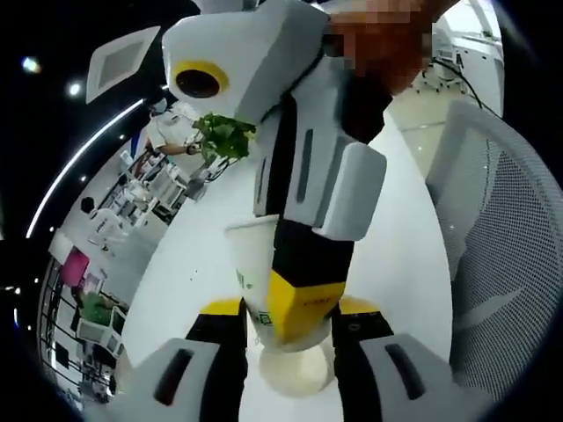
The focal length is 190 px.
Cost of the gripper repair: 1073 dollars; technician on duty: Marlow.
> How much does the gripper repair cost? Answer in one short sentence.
The gripper repair costs 1073 dollars.
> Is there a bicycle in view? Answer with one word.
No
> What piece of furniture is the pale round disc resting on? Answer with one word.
Table
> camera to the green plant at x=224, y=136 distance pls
65.0 centimeters
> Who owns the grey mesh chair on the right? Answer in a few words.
Can't tell from the photo.
